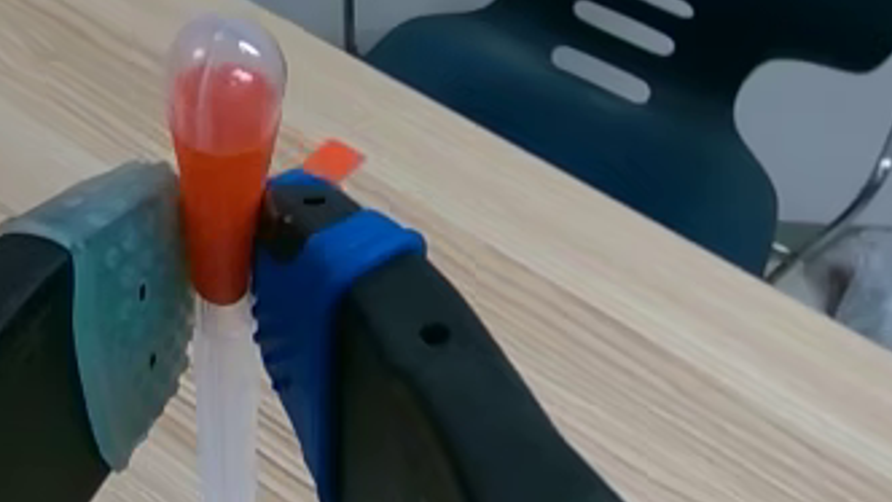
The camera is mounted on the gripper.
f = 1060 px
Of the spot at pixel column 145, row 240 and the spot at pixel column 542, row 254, the spot at pixel column 542, row 254 is lower.
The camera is 30.0 centimetres above the table.
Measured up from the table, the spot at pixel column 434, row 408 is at 24.0 centimetres.
